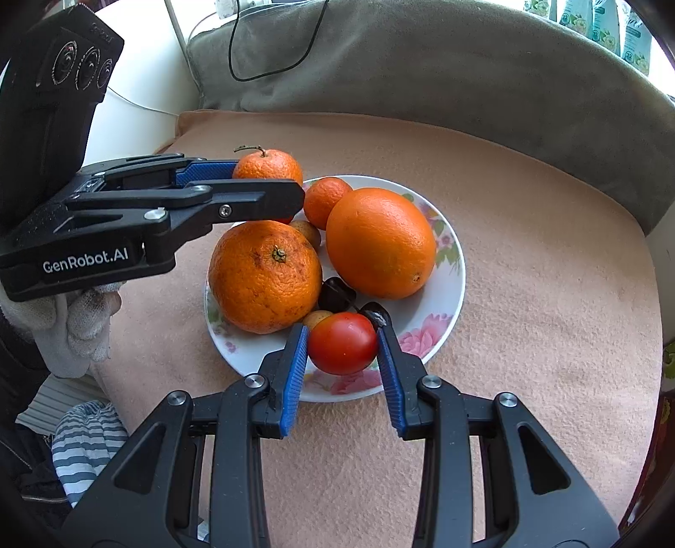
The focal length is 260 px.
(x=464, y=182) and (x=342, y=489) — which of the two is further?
(x=464, y=182)

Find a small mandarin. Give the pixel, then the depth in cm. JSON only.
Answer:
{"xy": [326, 200], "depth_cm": 18.2}

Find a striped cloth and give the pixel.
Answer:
(84, 443)

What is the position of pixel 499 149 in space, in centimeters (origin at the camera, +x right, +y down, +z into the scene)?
(19.0, -14.5, 23.7)

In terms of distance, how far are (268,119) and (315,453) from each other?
1.451 feet

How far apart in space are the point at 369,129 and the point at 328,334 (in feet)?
0.914

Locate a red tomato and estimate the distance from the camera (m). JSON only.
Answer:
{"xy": [343, 349], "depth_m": 0.109}

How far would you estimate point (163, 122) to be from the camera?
0.386 meters

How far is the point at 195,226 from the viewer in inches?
3.18

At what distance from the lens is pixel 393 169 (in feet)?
0.835

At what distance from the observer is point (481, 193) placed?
21.8 centimetres

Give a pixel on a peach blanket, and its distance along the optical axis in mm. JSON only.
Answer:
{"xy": [528, 274], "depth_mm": 168}

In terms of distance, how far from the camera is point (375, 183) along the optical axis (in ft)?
0.680

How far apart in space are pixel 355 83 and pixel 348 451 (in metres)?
0.353

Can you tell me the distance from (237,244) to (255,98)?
0.367 metres

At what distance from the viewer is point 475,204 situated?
0.212 m

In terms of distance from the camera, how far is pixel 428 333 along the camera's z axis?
0.137 metres

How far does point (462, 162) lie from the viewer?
0.787 ft

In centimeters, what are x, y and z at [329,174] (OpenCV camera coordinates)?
(-0.9, -10.6, 26.5)

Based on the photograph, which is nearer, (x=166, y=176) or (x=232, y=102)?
(x=166, y=176)

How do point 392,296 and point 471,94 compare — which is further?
point 471,94
